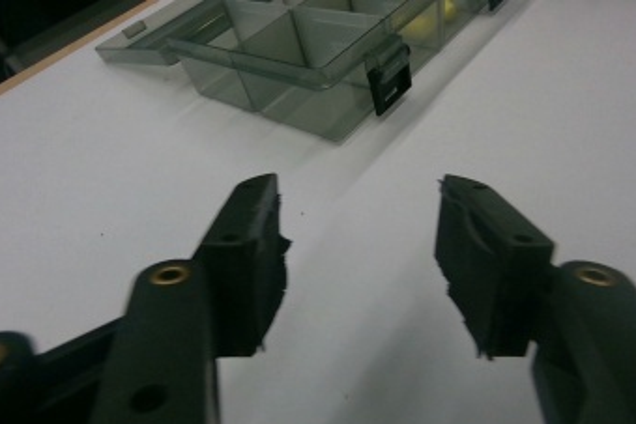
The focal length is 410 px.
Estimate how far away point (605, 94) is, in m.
0.19
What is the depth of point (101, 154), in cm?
24.9
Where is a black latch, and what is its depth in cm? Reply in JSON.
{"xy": [386, 60], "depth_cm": 18.8}
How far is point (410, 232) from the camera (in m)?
0.16
